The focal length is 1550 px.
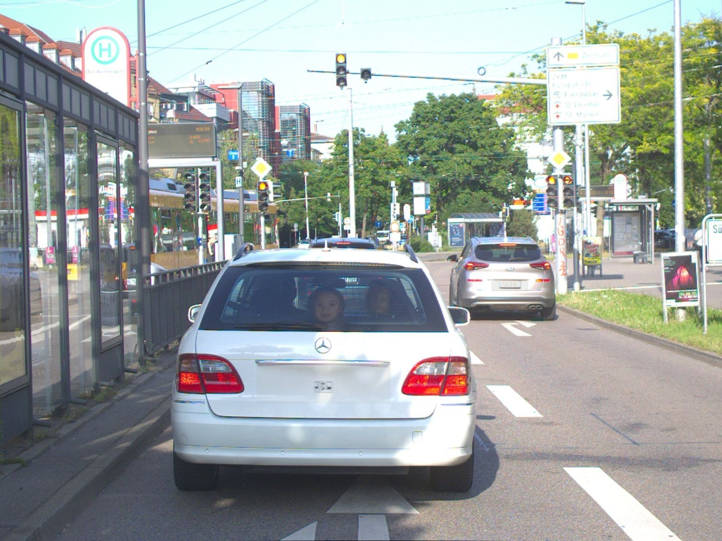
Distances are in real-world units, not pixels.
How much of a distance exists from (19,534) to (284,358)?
163cm

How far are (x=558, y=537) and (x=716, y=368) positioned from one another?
1162cm

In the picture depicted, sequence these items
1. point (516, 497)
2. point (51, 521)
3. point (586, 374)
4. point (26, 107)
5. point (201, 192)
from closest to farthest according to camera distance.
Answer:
1. point (51, 521)
2. point (516, 497)
3. point (26, 107)
4. point (586, 374)
5. point (201, 192)

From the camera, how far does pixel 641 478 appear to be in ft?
33.1

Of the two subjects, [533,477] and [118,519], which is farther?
[533,477]

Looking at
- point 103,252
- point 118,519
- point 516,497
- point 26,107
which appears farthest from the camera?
point 103,252

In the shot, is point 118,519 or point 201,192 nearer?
point 118,519

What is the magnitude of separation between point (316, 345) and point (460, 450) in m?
0.94

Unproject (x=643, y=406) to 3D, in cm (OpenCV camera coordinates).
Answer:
(267, 128, 1461)

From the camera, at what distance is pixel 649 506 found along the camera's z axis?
9.10 meters

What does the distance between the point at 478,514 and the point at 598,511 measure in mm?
701

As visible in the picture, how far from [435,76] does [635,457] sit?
27621 mm

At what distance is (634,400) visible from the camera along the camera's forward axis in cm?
1494

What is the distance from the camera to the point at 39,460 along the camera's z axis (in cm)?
955

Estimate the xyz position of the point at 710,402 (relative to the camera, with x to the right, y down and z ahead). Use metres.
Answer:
(3.36, 1.26, 14.87)

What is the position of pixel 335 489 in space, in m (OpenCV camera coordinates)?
(-0.15, 1.23, 8.77)

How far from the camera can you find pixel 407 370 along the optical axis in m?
8.16

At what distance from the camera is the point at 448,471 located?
8178 mm

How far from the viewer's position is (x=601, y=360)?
19963mm

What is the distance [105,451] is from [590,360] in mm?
10720

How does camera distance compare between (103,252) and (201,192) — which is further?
(201,192)

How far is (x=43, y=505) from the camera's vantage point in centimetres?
828

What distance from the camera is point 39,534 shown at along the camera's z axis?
7.52 metres
